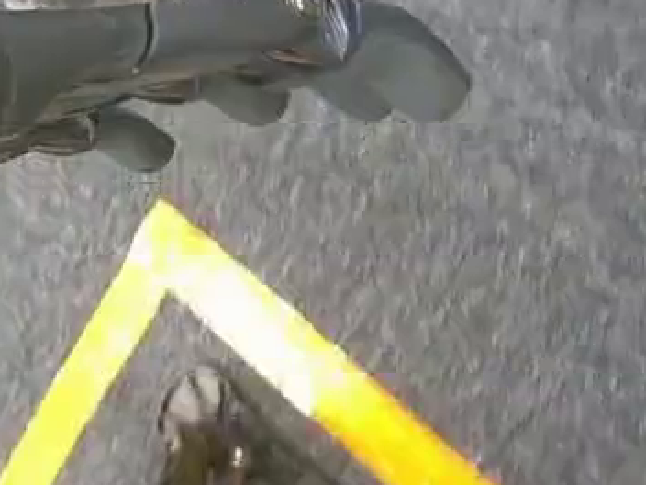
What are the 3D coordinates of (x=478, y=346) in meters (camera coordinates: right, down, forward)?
(0.097, 0.066, 0.509)

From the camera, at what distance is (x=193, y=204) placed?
599 millimetres

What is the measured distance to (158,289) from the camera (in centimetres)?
61.5

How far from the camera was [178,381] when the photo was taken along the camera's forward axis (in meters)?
0.606

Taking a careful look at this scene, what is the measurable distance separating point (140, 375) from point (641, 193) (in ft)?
1.267

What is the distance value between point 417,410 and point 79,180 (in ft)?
1.097

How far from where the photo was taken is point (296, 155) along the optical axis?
22.17 inches

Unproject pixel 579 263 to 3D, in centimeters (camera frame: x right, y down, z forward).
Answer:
(15.0, 1.3, 48.5)

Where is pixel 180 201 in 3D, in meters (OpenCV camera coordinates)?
(-0.109, -0.031, 0.606)

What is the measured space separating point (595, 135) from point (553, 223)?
5.5 cm

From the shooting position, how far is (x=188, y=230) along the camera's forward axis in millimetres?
602

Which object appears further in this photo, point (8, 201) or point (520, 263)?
point (8, 201)

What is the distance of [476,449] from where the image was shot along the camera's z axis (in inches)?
20.08

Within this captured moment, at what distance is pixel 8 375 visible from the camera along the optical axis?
69.6 centimetres

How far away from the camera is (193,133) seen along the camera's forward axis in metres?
0.599

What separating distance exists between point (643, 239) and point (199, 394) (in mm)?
321

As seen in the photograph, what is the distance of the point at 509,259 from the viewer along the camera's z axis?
0.501m

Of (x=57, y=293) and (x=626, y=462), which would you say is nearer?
(x=626, y=462)

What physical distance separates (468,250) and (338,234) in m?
0.090

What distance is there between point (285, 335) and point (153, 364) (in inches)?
4.88
